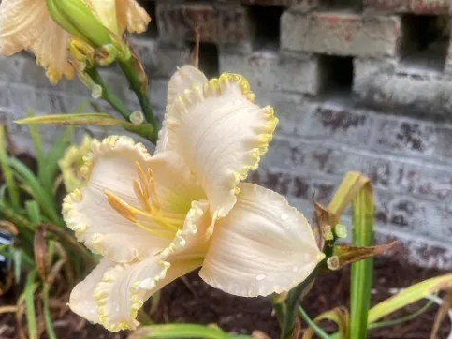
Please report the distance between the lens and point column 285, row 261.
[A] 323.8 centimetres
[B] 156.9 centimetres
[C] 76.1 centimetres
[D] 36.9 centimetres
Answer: D
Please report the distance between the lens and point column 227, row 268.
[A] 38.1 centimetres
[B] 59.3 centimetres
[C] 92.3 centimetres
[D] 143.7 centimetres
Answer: A
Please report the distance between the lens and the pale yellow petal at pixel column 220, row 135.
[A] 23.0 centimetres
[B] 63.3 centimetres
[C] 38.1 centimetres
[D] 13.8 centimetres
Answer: C
